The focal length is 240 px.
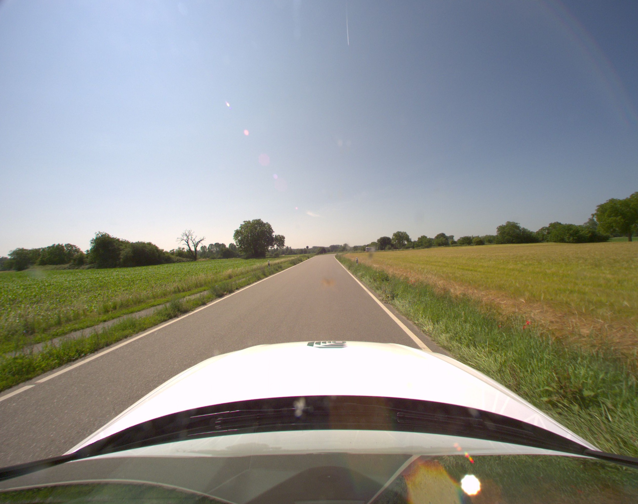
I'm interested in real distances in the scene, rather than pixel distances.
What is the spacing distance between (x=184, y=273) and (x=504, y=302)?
116 feet

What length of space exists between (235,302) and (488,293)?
7.69 meters

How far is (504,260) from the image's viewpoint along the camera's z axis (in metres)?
19.5

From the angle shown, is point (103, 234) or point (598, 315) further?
point (103, 234)

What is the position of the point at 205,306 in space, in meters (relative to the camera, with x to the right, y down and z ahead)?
(-3.70, 1.73, 7.51)

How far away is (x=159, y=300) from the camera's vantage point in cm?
1181

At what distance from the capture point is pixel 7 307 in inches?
550

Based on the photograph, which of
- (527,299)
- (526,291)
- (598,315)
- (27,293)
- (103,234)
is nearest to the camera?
(598,315)

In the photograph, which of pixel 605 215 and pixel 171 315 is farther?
pixel 605 215

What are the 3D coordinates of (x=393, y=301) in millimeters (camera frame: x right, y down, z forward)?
(1950, 1388, 6657)

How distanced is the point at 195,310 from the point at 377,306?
17.4ft

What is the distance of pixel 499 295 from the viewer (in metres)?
6.40

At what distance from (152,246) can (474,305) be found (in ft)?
293

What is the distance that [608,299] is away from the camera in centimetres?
589

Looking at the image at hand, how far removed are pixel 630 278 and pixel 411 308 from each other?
9893 millimetres

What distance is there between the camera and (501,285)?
8161 mm

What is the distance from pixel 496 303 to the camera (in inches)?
221

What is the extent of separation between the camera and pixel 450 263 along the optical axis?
20.0 metres

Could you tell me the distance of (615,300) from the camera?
5.83 m

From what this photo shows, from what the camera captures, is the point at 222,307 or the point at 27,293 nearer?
the point at 222,307

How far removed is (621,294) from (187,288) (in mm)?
18939

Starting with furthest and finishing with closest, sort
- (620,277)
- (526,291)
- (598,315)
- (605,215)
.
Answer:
(605,215) → (620,277) → (526,291) → (598,315)

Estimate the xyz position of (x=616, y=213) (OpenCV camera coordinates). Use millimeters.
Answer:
(90042, -11277, 73371)
